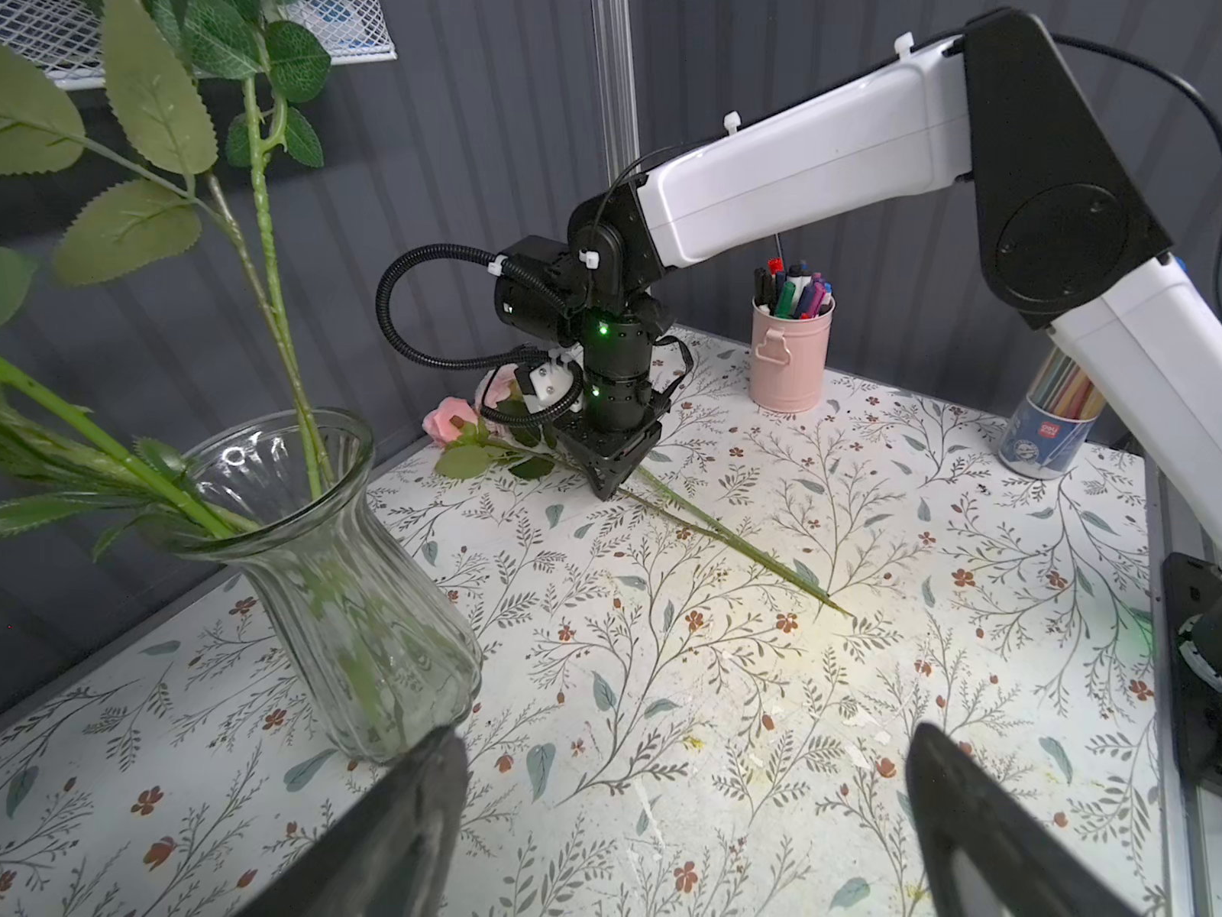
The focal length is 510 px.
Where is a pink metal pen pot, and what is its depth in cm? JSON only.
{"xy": [790, 341], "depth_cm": 57.1}
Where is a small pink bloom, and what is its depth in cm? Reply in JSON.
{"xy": [454, 415], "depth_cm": 57.3}
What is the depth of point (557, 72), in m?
0.643
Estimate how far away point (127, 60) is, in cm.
19.3
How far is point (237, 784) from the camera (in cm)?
34.3
